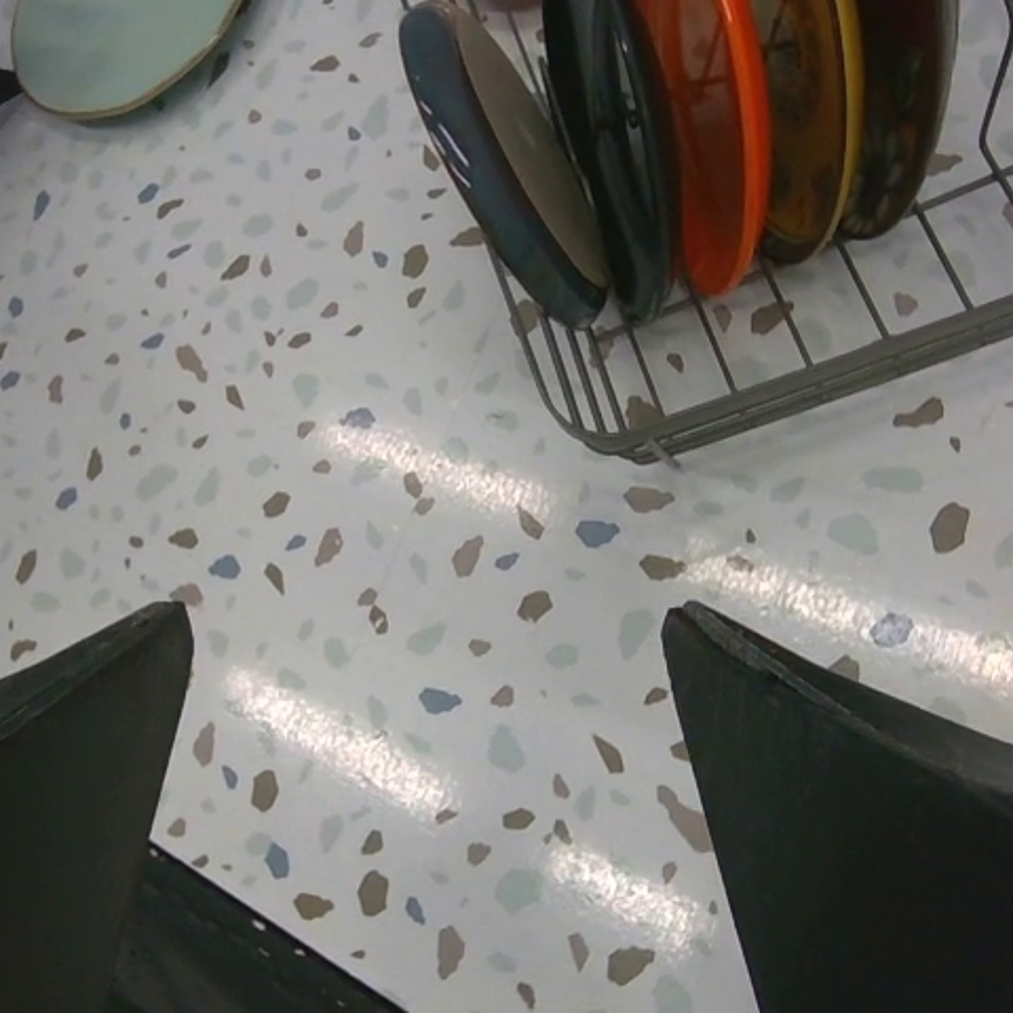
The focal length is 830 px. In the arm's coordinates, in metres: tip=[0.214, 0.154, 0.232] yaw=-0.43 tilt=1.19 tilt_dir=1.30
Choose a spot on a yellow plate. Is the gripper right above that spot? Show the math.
Yellow plate: at (809, 36)
Spot straight below the gripper: (617, 701)
Error right in the image ≈ 0.091 m
Error up in the image ≈ 0.192 m
Image right, in the arm's axes = (cos(yaw), sin(yaw)) = (cos(-0.43), sin(-0.43)) = (0.909, -0.417)
Image up, in the arm's axes = (-sin(yaw), cos(yaw)) = (0.417, 0.909)
Move = error right × image right + error up × image up = 0.091 × (0.909, -0.417) + 0.192 × (0.417, 0.909) = (0.163, 0.137) m
New position = tip + move = (0.214, 0.154) + (0.163, 0.137) = (0.377, 0.291) m
Distance to move = √(0.163² + 0.137²) = 0.213 m
Lined up (within 0.02 m)? 0.213 ≥ 0.02, so no
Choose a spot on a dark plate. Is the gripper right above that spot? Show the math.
Dark plate: at (505, 159)
Spot straight below the gripper: (617, 701)
Error right in the image ≈ -0.005 m
Error up in the image ≈ 0.169 m
Image right, in the arm's axes = (cos(yaw), sin(yaw)) = (cos(-0.43), sin(-0.43)) = (0.909, -0.417)
Image up, in the arm's axes = (-sin(yaw), cos(yaw)) = (0.417, 0.909)
Move = error right × image right + error up × image up = -0.005 × (0.909, -0.417) + 0.169 × (0.417, 0.909) = (0.066, 0.156) m
New position = tip + move = (0.214, 0.154) + (0.066, 0.156) = (0.280, 0.310) m
Distance to move = √(0.066² + 0.156²) = 0.169 m
Lined up (within 0.02 m)? 0.169 ≥ 0.02, so no
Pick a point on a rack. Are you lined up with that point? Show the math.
Rack: at (617, 380)
Spot straight below the gripper: (617, 701)
Error right in the image ≈ 0.009 m
Error up in the image ≈ 0.143 m
Image right, in the arm's axes = (cos(yaw), sin(yaw)) = (cos(-0.43), sin(-0.43)) = (0.909, -0.417)
Image up, in the arm's axes = (-sin(yaw), cos(yaw)) = (0.417, 0.909)
Move = error right × image right + error up × image up = 0.009 × (0.909, -0.417) + 0.143 × (0.417, 0.909) = (0.068, 0.126) m
New position = tip + move = (0.214, 0.154) + (0.068, 0.126) = (0.282, 0.280) m
Distance to move = √(0.068² + 0.126²) = 0.143 m
Lined up (within 0.02 m)? 0.143 ≥ 0.02, so no
